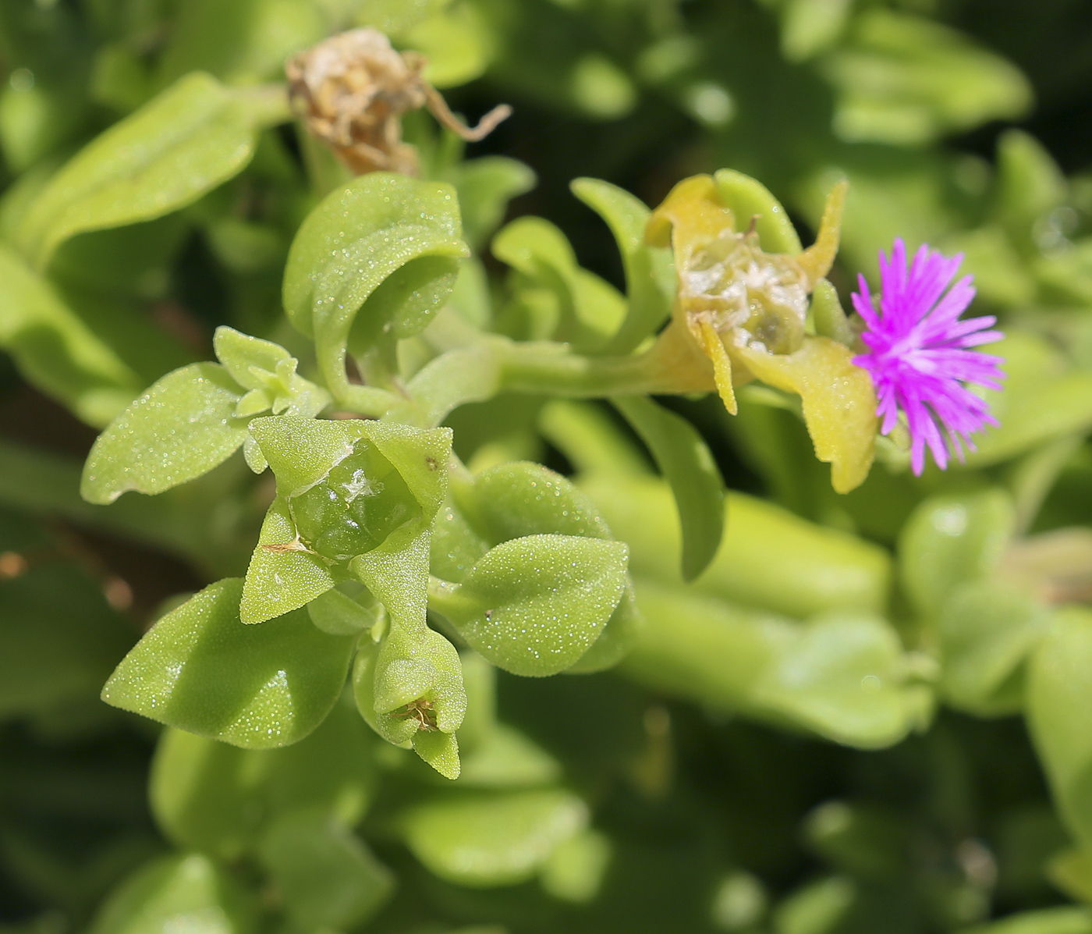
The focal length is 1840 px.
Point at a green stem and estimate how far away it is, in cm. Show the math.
Pixel: (543, 373)
Edge pixels: (409, 385), (710, 366)
Size in pixels = √((710 - 409)² + (385 - 366)²) = 302 px
Real size ≈ 1.7 cm
Distance = focal length · real size / size in pixels = 1840 · 1.7 / 302 = 10.4 cm
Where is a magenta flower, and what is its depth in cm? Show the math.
Pixel: (927, 353)
Edge pixels: (901, 239), (947, 464)
Size in pixels = √((947 - 901)² + (464 - 239)²) = 230 px
Real size ≈ 1.2 cm
Distance = focal length · real size / size in pixels = 1840 · 1.2 / 230 = 9.6 cm
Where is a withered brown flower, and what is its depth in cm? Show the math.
Pixel: (370, 101)
Edge pixels: (285, 68), (482, 138)
Size in pixels = √((482 - 285)² + (138 - 68)²) = 209 px
Real size ≈ 1.3 cm
Distance = focal length · real size / size in pixels = 1840 · 1.3 / 209 = 11.4 cm
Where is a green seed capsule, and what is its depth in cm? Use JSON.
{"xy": [352, 506], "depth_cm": 9.4}
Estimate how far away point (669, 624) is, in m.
0.139
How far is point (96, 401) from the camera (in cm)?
12.5
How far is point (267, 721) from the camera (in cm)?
9.4
